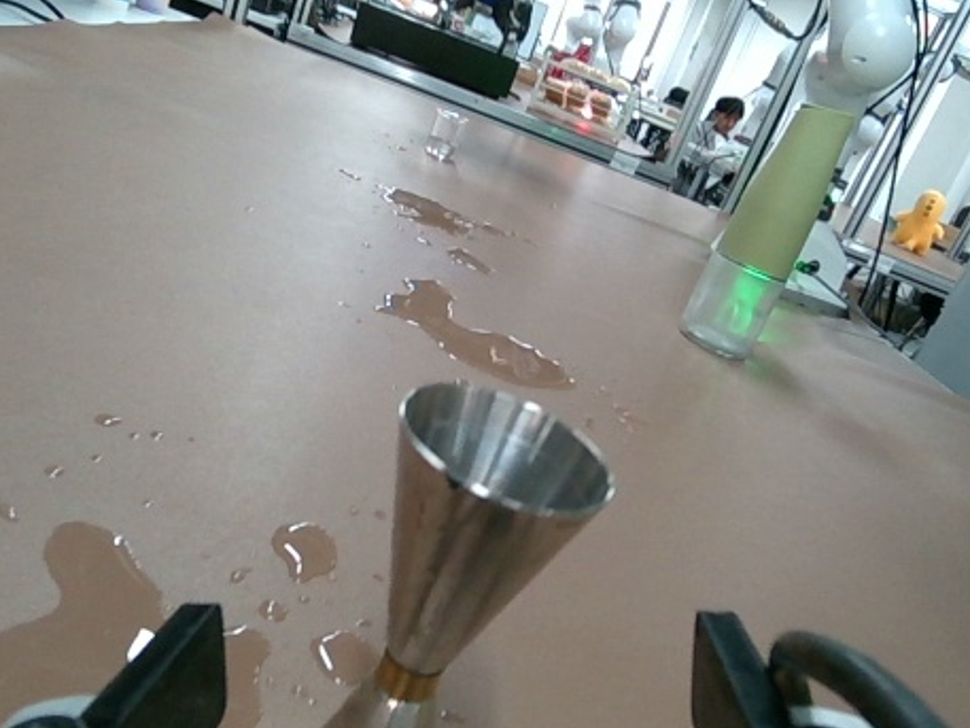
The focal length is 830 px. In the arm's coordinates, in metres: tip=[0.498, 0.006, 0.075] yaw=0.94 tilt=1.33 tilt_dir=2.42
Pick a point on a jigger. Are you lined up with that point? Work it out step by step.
Jigger: pixel (508, 514)
Spot straight below the gripper: (460, 653)
Offset right in the picture ≈ -0.002 m
Offset up in the picture ≈ 0.000 m
Picture right, in the arm's axes = (cos(yaw), sin(yaw)) = (cos(0.94), sin(0.94)) = (0.590, 0.808)
Picture up, in the arm's axes = (-sin(yaw), cos(yaw)) = (-0.808, 0.590)
Move = offset right × picture right + offset up × picture up = -0.002 × (0.590, 0.808) + 0.000 × (-0.808, 0.590) = (-0.001, -0.002) m
New position = tip + move = (0.498, 0.006) + (-0.001, -0.002) = (0.497, 0.004) m
Length of the move = √((-0.001)² + (-0.002)²) = 0.002 m
Lined up (within 0.02 m)? 0.002 < 0.02, so yes
